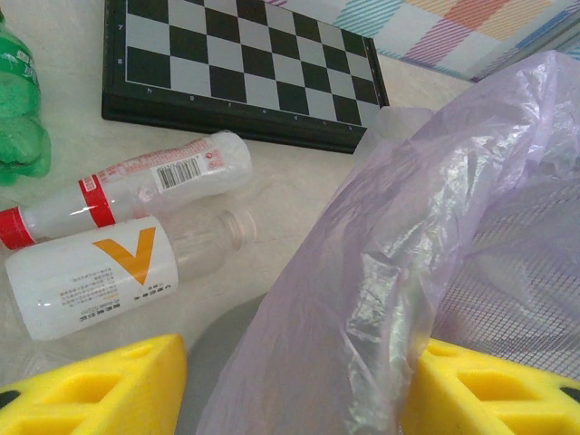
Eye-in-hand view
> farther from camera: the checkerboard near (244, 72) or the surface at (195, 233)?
Farther: the checkerboard near (244, 72)
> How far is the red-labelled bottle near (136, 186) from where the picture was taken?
Around 11.2 inches.
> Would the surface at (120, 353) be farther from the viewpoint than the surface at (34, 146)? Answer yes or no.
no
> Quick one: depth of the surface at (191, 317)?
The surface at (191, 317) sits about 12.7 inches away.
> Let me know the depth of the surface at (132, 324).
That's 11.7 inches.
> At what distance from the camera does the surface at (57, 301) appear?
The camera is 8.8 inches from the surface at (57, 301).
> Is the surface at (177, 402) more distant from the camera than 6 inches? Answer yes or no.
no
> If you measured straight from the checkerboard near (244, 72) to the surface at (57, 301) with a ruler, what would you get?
Somewhere around 11.4 inches.
